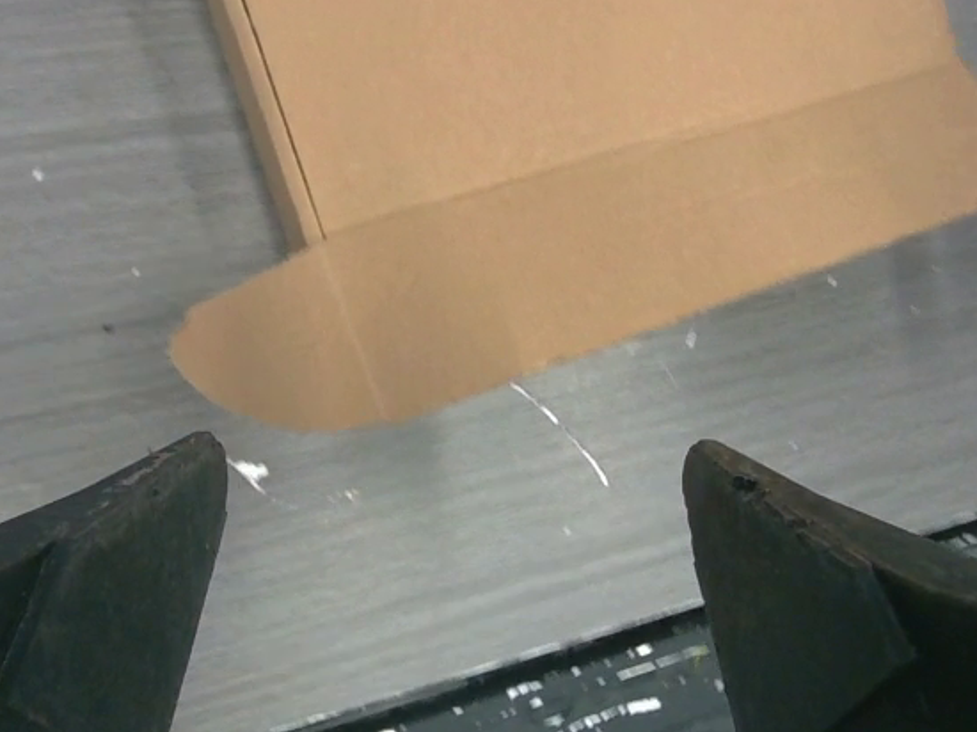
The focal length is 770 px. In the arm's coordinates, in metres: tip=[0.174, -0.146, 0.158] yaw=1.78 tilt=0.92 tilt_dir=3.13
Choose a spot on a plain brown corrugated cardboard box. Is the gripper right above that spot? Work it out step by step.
Plain brown corrugated cardboard box: at (594, 127)
Spot straight below the gripper: (387, 432)
Error right in the image ≈ 0.070 m
Error up in the image ≈ 0.097 m
Image right, in the arm's axes = (cos(yaw), sin(yaw)) = (cos(1.78), sin(1.78)) = (-0.208, 0.978)
Image up, in the arm's axes = (-sin(yaw), cos(yaw)) = (-0.978, -0.208)
Move = error right × image right + error up × image up = 0.070 × (-0.208, 0.978) + 0.097 × (-0.978, -0.208) = (-0.109, 0.048) m
Goal = tip + move = (0.174, -0.146) + (-0.109, 0.048) = (0.065, -0.098) m
Distance to move = √((-0.109)² + 0.048²) = 0.119 m
Lined up (within 0.02 m)? 0.119 ≥ 0.02, so no
